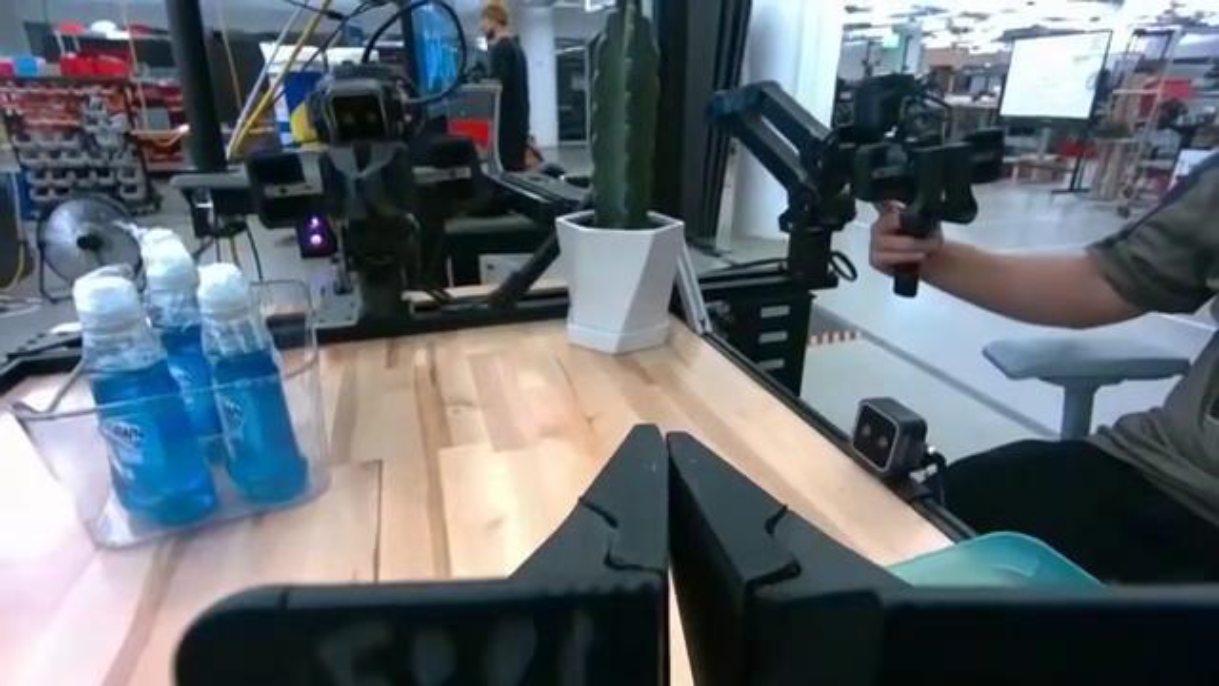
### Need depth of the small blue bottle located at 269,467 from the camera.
Approx. 16.5 inches

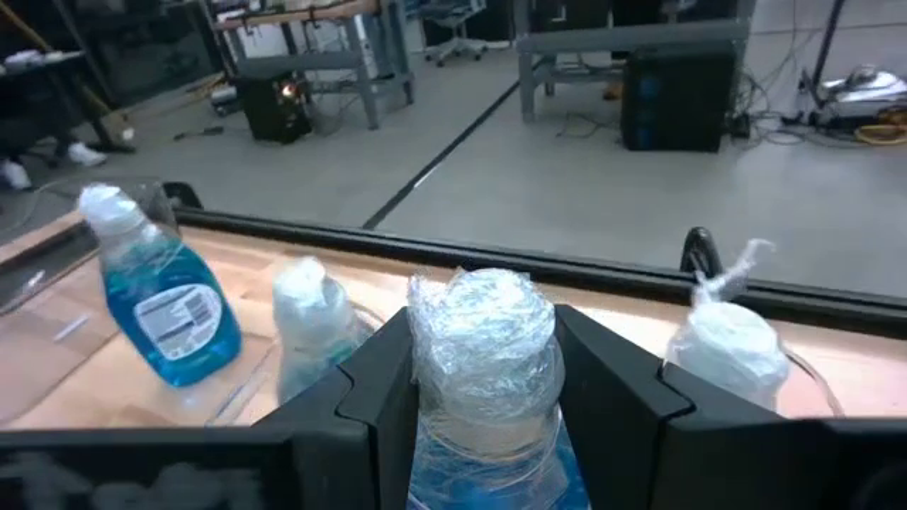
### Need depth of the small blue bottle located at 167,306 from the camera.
Approx. 13.6 inches

